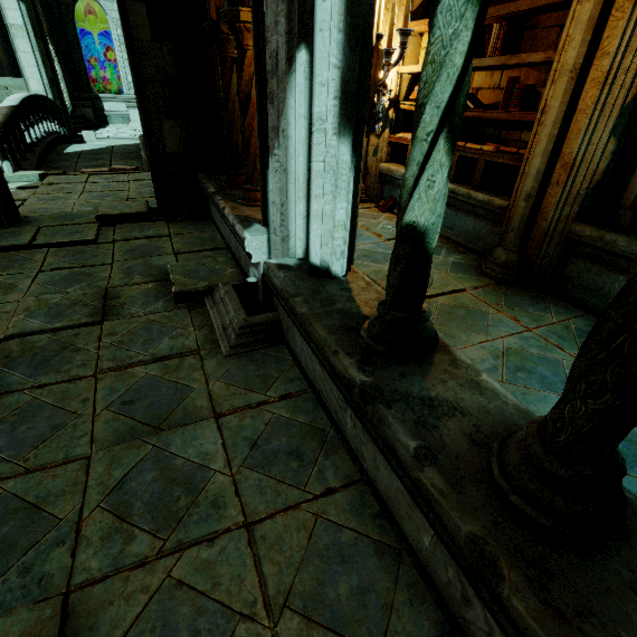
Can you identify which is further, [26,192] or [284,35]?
[26,192]

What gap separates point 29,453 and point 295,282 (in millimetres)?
2023

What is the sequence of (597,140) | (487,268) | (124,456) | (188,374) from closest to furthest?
1. (124,456)
2. (188,374)
3. (597,140)
4. (487,268)

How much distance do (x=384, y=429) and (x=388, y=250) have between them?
4.26m

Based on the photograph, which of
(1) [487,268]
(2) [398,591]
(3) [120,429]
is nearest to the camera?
(2) [398,591]

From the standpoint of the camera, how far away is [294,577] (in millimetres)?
1710

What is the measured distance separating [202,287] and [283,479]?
7.85 ft

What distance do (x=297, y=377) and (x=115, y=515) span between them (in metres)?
1.46

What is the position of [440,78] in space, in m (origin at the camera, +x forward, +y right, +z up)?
(1.34, 0.46, 0.89)

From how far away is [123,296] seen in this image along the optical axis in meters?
3.91

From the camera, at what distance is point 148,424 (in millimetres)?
2460

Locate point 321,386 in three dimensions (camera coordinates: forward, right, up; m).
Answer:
(2.60, 0.02, -0.49)

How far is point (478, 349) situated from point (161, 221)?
17.6ft

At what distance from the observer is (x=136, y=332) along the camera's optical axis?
331 cm

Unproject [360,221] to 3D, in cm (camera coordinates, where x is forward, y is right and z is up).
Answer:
(665, 78, 179)

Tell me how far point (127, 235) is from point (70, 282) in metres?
1.55

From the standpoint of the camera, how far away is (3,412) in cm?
249

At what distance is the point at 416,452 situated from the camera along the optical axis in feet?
4.61

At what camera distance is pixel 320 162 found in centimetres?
229

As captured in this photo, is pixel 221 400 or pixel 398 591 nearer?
pixel 398 591

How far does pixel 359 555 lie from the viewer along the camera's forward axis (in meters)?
1.80

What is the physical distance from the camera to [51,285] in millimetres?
4091
